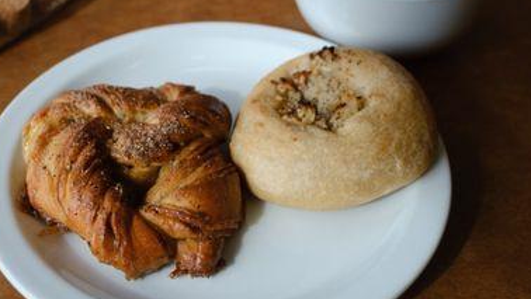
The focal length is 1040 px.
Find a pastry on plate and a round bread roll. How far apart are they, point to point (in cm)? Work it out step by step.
Pastry on plate: pixel (138, 176), depth ≈ 53.4 cm
Round bread roll: pixel (333, 131), depth ≈ 52.9 cm
Offset in the image plane ≈ 10.2 cm
Depth offset = 53.4 − 52.9 = 0.5 cm
Straight-line distance = √(offset in the image plane² + depth offset²) = √(10.2² + 0.5²) = 10.2 cm
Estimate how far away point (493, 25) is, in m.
0.668
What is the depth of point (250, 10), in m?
0.696
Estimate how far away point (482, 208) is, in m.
0.539
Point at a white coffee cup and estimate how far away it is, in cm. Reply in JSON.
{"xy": [384, 7], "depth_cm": 58.5}
